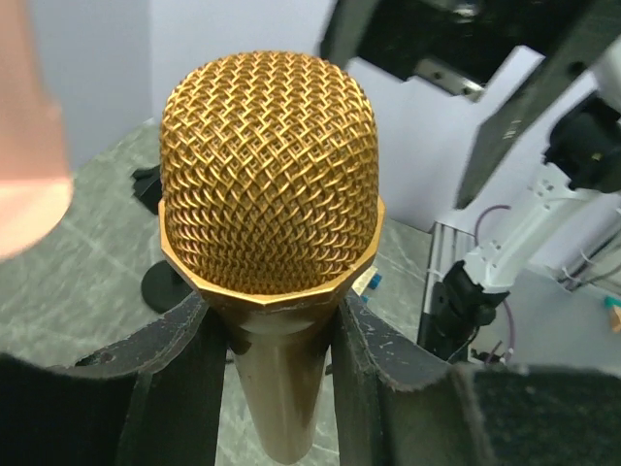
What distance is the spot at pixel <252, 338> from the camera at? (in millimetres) 110
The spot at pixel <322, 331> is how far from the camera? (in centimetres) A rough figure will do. 12
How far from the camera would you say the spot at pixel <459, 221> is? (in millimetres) 933
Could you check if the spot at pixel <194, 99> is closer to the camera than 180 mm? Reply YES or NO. YES
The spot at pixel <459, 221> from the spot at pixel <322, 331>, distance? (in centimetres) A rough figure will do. 88
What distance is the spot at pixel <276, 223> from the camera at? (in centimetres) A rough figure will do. 8
